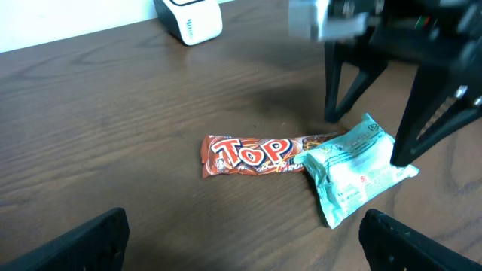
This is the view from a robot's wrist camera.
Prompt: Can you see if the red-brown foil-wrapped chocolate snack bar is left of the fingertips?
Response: No.

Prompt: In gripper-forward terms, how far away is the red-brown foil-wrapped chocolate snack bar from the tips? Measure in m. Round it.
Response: 0.15 m.

